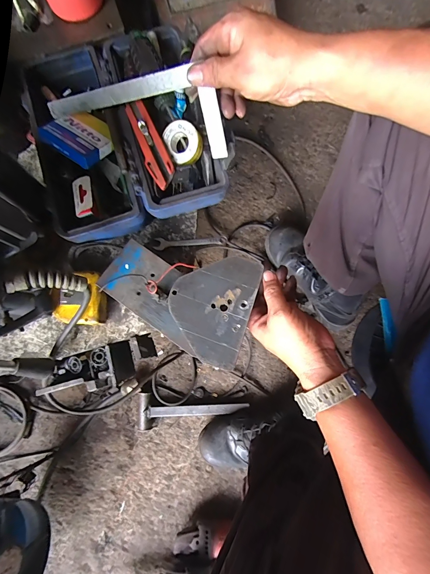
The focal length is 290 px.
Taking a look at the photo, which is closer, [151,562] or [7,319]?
[7,319]

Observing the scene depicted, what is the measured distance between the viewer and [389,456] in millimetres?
272

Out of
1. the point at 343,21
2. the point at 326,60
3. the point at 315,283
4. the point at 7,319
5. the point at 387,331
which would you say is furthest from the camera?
the point at 343,21

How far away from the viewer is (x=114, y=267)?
1.299ft

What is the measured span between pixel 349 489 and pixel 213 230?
0.609 metres

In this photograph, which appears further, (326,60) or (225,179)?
(225,179)

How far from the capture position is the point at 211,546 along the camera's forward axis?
0.589m

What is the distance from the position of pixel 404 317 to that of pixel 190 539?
593mm

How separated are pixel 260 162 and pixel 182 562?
0.920 m

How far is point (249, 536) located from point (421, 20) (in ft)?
4.307

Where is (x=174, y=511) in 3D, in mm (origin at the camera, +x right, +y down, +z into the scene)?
(-90, 505, 664)

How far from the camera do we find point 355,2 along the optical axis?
0.874 m

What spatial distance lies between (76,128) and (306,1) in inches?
37.62

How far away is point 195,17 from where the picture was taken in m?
0.514

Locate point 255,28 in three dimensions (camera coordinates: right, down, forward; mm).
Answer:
(36, -233, 266)

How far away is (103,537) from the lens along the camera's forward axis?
0.655 m

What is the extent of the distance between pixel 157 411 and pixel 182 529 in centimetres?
25.7

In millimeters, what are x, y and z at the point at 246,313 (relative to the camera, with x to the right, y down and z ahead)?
(39, 33, 373)

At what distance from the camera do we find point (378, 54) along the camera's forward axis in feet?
0.861

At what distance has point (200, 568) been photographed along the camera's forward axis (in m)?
0.570

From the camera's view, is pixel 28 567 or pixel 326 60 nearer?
pixel 326 60

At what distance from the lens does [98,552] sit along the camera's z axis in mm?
649

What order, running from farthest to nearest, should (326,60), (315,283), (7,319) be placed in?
(315,283)
(7,319)
(326,60)
